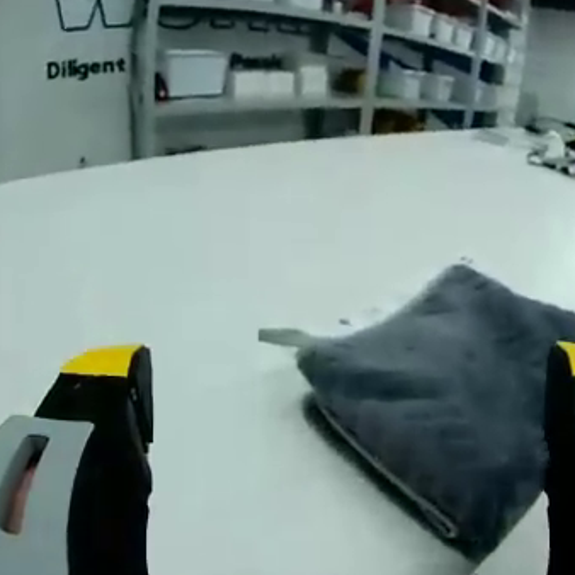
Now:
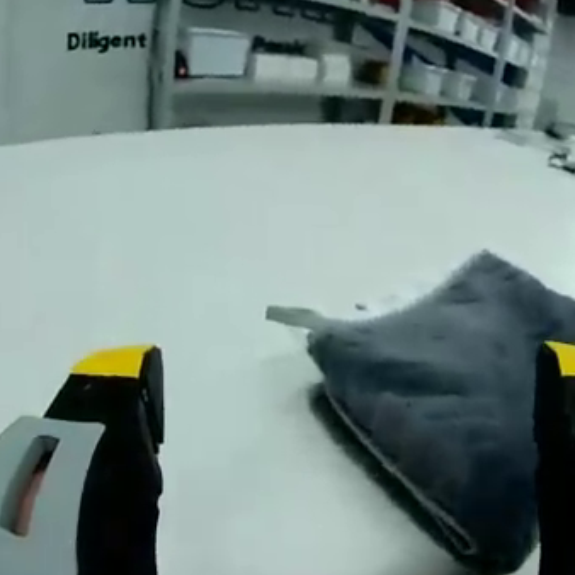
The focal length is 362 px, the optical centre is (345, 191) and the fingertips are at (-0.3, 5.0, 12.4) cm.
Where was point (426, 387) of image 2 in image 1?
[401, 393]
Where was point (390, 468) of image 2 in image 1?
[378, 467]
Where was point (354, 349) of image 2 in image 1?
[335, 363]
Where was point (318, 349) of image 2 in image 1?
[306, 365]
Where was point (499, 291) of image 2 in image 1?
[470, 301]
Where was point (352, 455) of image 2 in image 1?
[344, 457]
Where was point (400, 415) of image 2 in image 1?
[381, 419]
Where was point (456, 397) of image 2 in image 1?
[429, 400]
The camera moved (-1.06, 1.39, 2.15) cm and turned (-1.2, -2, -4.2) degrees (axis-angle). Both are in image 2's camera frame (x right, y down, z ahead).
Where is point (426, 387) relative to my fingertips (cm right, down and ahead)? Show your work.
In image 1: (401, 393)
Lens distortion: too large to triangulate
Depth by eye ~ 15.9 cm
Right of the camera ~ 4.1 cm
Down from the camera ~ 9.8 cm
Offset = (right, down, depth) - fingertips = (4.1, 9.8, 15.9) - (-0.3, 5.0, 12.4) = (4.4, 4.8, 3.5) cm
Between the fingers? no
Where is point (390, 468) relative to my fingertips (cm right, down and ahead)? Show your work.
In image 1: (378, 467)
Lens distortion: too large to triangulate
Depth by eye ~ 13.4 cm
Right of the camera ~ 2.2 cm
Down from the camera ~ 13.2 cm
Offset = (right, down, depth) - fingertips = (2.2, 13.2, 13.4) - (-0.3, 5.0, 12.4) = (2.5, 8.2, 1.0) cm
Between the fingers? no
